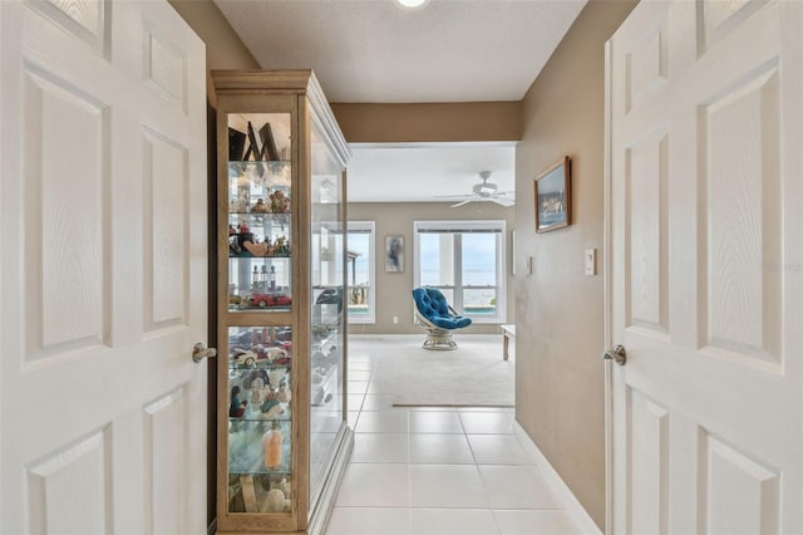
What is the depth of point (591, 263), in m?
1.757
